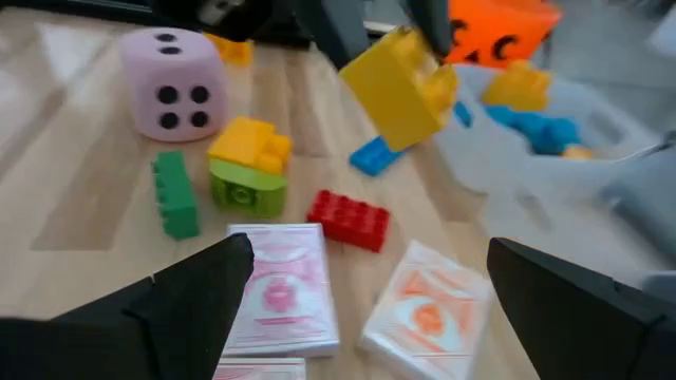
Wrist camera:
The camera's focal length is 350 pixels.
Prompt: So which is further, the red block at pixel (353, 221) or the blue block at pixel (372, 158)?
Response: It would be the blue block.

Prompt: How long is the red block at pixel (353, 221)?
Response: Around 6.1 centimetres, longest side.

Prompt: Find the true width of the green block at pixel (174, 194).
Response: The green block at pixel (174, 194): about 2.5 centimetres.

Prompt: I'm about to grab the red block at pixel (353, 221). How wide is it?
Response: About 3.4 centimetres across.

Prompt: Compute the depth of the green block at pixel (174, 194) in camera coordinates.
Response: About 23.8 centimetres from the camera.

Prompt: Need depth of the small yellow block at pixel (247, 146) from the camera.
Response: That's 28.9 centimetres.

